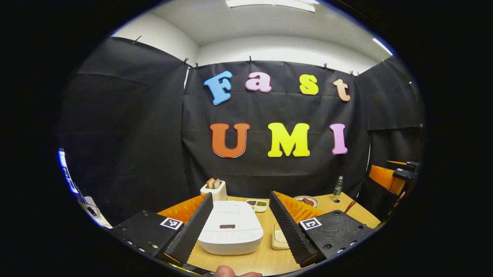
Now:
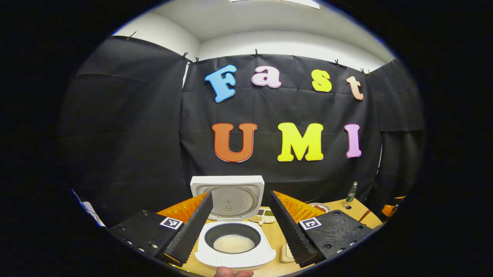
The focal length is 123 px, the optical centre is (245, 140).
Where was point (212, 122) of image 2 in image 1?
[210, 122]
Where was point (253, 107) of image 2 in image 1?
[246, 109]
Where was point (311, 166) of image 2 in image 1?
[299, 162]
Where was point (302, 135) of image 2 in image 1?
[289, 134]
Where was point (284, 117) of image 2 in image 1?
[274, 118]
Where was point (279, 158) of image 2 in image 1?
[269, 154]
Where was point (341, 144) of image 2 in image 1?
[326, 141]
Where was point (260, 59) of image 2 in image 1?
[253, 65]
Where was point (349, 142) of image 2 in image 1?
[334, 140]
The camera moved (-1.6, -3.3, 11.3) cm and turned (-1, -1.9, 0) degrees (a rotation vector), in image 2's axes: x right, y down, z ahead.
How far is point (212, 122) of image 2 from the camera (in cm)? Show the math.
In image 1: (210, 122)
Lens distortion: small
Corrected for the turn = (210, 122) rotated by (1, 1.9, 0) degrees = (214, 120)
Shift in x = 214 − 212 = 2 px, too small to triangulate
Depth ≈ 83.6 cm
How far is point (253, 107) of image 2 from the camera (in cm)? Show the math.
In image 1: (246, 109)
Lens distortion: too large to triangulate
Depth ≈ 81.2 cm
